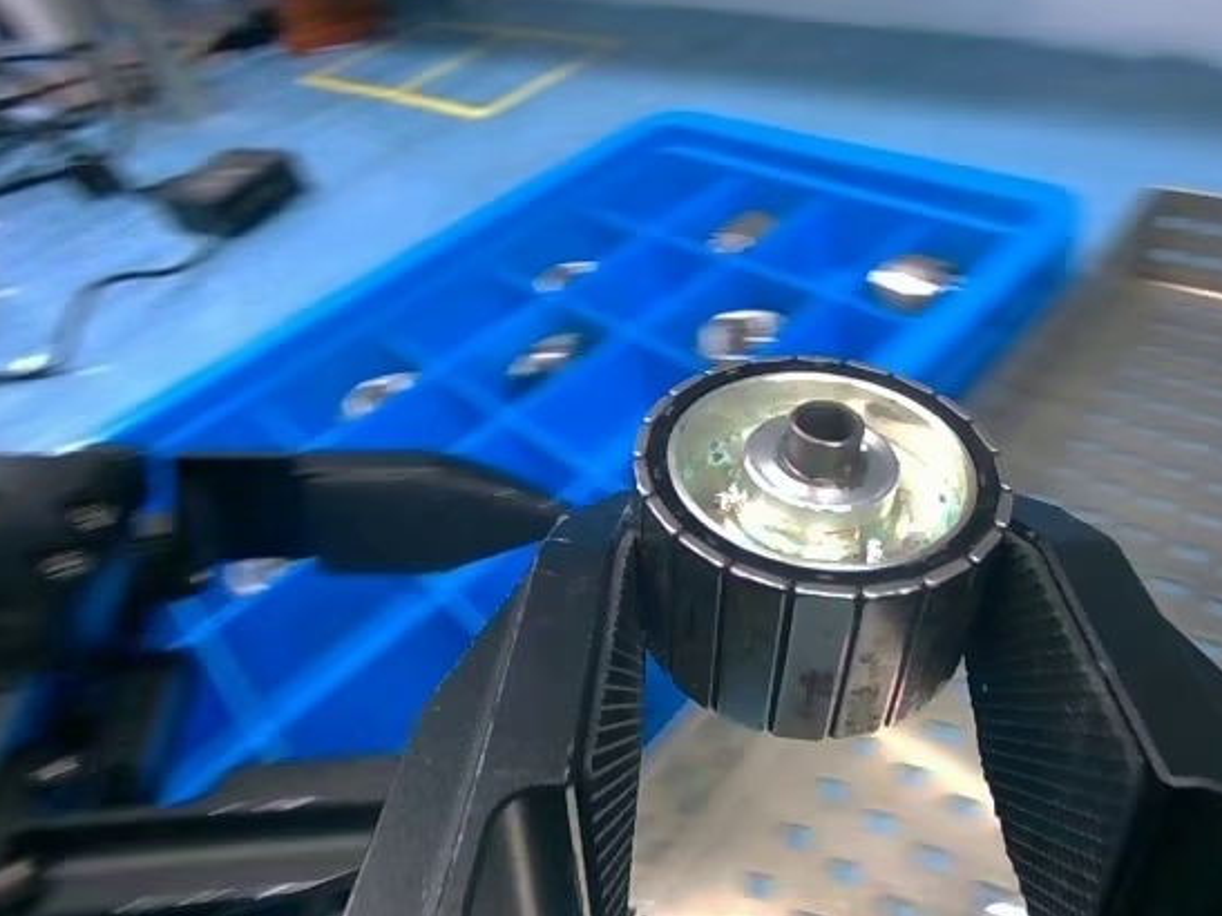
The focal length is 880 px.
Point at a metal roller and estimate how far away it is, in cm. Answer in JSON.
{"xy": [807, 539], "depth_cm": 7.9}
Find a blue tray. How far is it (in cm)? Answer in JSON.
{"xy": [662, 168], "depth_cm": 46.5}
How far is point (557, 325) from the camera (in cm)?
38.1
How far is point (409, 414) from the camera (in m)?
0.345
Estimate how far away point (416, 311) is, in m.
0.390
